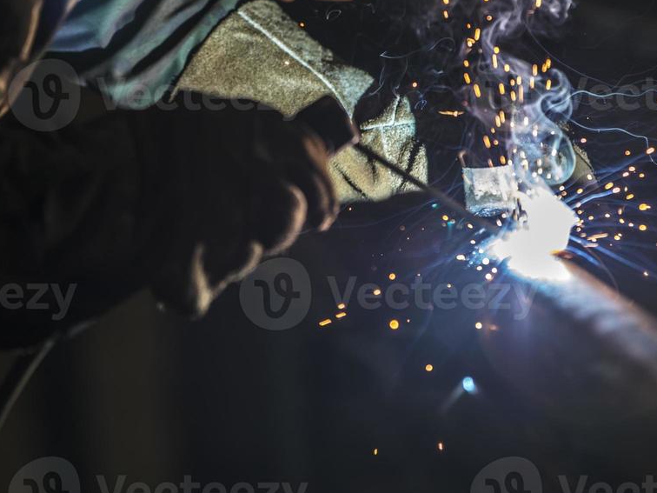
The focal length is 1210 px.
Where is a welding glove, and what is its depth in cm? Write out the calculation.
Location: (299, 83)
Opposite edges: (217, 28), (427, 176)
Span in pixels = √((427 − 217)² + (176 − 28)²) = 257 px
True span ≈ 24.7 cm
Depth = focal length × true span / span in pixels = 1210 × 24.7 / 257 = 116.3 cm
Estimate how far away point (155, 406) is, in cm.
110.1
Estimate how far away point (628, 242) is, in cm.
118.4
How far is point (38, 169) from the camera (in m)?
0.966
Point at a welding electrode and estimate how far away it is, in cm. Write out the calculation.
Location: (348, 137)
Opposite edges: (305, 109), (496, 232)
Span in pixels = √((496 − 305)² + (232 − 109)²) = 227 px
True span ≈ 20.4 cm
Depth = focal length × true span / span in pixels = 1210 × 20.4 / 227 = 108.7 cm
